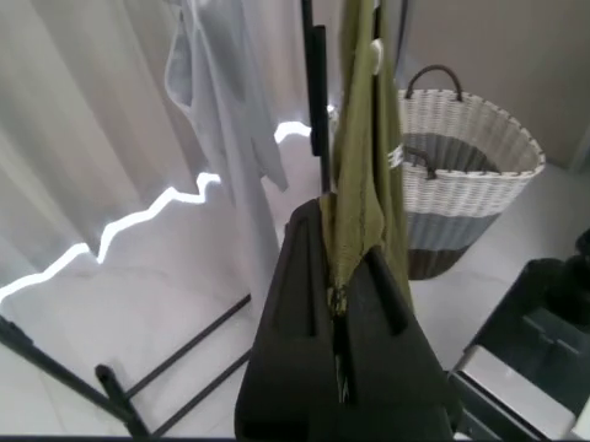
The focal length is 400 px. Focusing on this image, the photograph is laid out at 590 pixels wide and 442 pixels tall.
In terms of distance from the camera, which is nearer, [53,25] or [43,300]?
[53,25]

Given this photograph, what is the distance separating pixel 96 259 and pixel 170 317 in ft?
1.263

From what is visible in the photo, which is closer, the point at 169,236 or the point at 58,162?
the point at 58,162

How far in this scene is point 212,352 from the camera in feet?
3.692

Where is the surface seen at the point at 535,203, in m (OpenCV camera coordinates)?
(0.828, -0.062, 1.389)

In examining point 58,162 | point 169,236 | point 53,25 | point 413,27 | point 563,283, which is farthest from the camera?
point 413,27

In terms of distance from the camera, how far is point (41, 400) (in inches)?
42.00

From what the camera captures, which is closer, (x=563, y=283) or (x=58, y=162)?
(x=563, y=283)

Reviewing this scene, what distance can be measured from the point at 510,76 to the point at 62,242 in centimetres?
171.1

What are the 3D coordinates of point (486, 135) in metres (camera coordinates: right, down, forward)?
(0.509, -0.228, 1.073)

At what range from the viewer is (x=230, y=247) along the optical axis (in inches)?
54.07

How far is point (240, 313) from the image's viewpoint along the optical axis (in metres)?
1.200

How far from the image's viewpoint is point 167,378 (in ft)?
3.564

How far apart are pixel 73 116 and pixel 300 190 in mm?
803

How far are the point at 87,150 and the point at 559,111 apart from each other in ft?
5.270

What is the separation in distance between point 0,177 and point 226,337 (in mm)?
797

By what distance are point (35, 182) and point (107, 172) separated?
21.8 centimetres

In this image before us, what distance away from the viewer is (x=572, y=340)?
58.5cm

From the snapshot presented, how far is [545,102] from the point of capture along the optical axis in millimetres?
1435

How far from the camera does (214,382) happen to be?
1065 mm

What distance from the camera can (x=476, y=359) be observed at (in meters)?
0.575

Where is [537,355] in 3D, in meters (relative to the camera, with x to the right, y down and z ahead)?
(0.348, 0.193, 0.575)

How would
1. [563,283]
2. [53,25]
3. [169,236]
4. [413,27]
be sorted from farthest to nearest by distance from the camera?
[413,27] > [169,236] > [53,25] > [563,283]
